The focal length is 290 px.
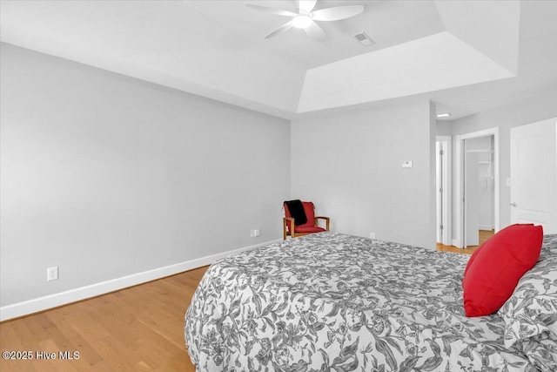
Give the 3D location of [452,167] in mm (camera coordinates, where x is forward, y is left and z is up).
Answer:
(5375, -3242, 341)

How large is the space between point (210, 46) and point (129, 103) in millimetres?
1220

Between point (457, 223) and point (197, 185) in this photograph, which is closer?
point (197, 185)

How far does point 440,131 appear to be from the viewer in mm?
5449

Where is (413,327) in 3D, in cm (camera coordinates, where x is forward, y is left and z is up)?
(126, -59, -62)

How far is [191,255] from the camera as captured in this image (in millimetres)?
4223

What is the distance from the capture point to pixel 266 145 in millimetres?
5355

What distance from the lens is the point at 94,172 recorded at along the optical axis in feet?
10.6

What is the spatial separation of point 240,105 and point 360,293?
3708 mm

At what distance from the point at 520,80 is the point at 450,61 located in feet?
2.60

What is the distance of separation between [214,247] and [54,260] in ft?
6.70

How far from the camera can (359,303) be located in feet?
4.84

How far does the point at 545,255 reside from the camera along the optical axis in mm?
1419

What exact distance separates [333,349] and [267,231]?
404cm

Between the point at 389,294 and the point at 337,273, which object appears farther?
the point at 337,273

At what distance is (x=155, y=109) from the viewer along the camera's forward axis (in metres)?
3.78

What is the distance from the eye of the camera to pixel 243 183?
4938 mm

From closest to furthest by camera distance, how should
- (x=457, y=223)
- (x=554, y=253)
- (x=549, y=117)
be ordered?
(x=554, y=253), (x=549, y=117), (x=457, y=223)

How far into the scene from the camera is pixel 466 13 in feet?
8.16

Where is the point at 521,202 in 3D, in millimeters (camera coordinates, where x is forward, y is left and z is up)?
(3797, -3209, -218)

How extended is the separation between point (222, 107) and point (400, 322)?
4065 millimetres

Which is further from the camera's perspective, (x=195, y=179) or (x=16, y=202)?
(x=195, y=179)

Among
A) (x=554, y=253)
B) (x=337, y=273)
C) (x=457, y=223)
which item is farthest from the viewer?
(x=457, y=223)
